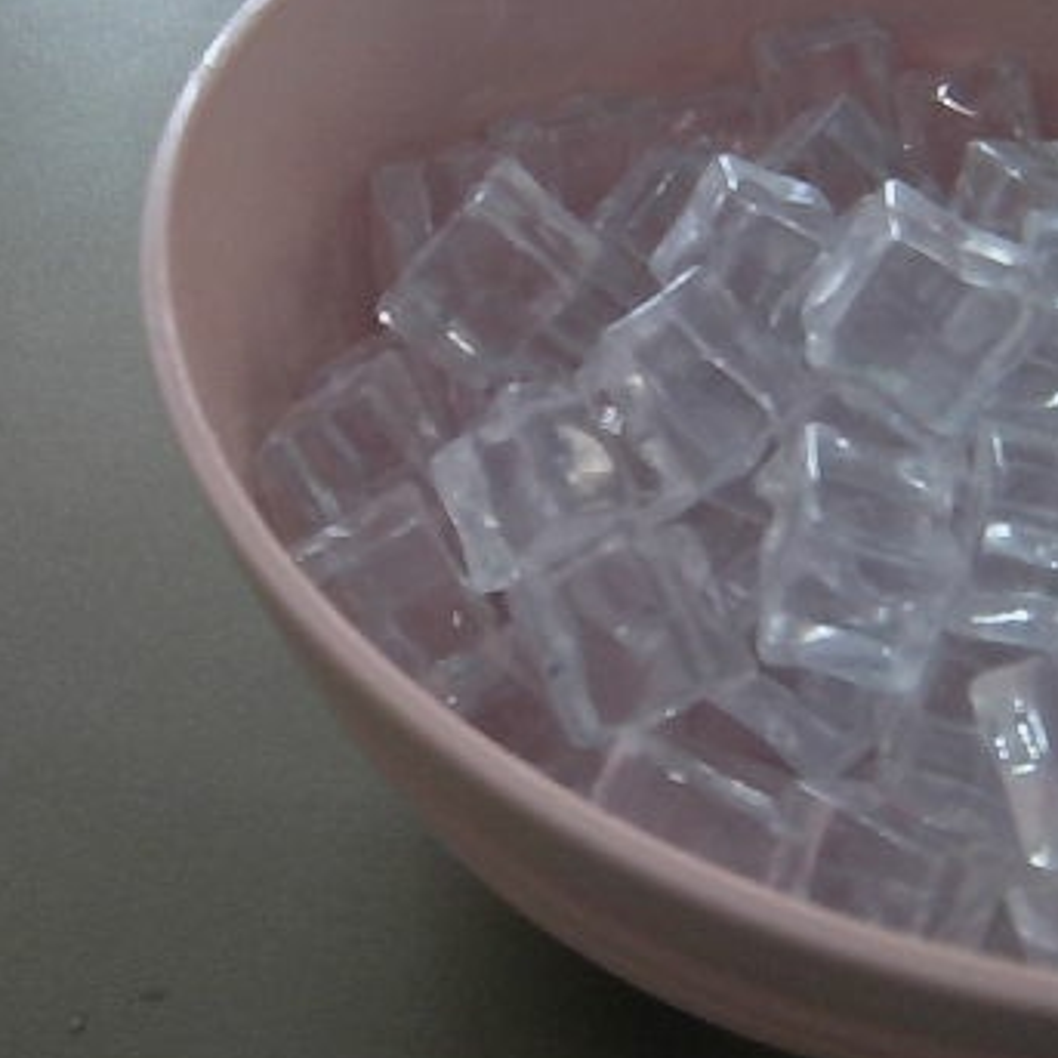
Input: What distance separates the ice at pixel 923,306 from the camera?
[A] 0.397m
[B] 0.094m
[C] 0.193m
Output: C
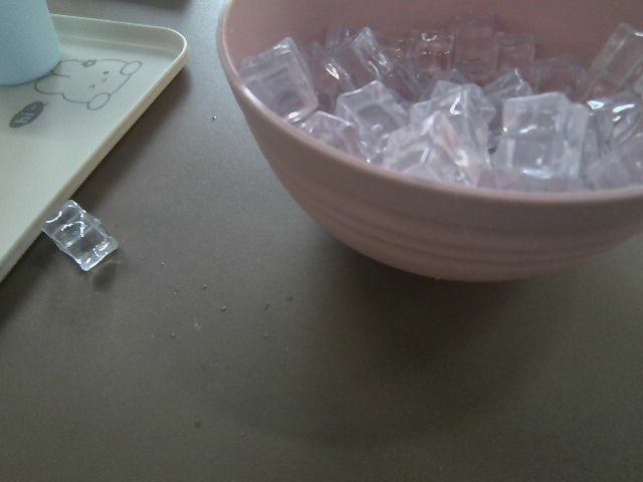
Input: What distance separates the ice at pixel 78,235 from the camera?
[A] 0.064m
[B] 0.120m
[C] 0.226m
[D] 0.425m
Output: C
